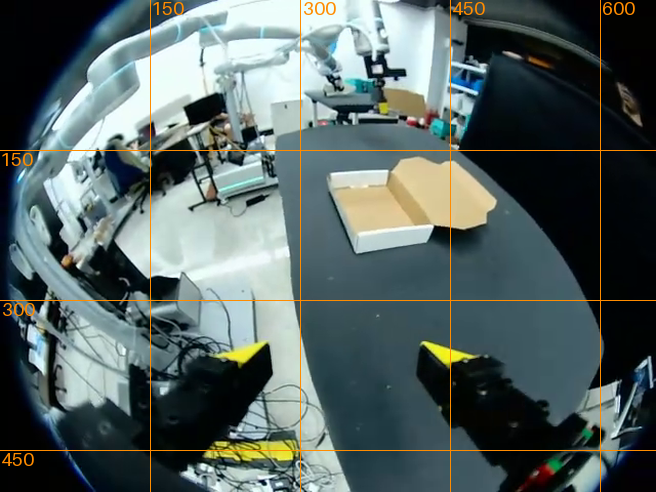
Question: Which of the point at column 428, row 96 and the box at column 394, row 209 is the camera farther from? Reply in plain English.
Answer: Of the point at column 428, row 96 and the box at column 394, row 209, the one with the larger depth is the point at column 428, row 96.

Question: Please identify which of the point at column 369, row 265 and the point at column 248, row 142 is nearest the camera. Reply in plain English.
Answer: In the depth comparison of the point at column 369, row 265 and the point at column 248, row 142, the closer one is the point at column 369, row 265.

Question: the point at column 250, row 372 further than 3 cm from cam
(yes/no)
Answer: Yes.

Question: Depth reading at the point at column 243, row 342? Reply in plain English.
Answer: The distance between the lens and the point at column 243, row 342 is 88.8 cm.

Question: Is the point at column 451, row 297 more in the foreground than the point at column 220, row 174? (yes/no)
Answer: Yes.

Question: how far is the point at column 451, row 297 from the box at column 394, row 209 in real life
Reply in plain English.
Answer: From the box at column 394, row 209 to the point at column 451, row 297 it is 21.9 cm.

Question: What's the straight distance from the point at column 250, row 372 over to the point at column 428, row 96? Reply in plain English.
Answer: The direct distance between the point at column 250, row 372 and the point at column 428, row 96 works out to 398.6 cm.

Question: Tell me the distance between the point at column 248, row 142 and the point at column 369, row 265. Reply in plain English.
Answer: The segment joining the point at column 248, row 142 and the point at column 369, row 265 has a length of 197.1 cm.

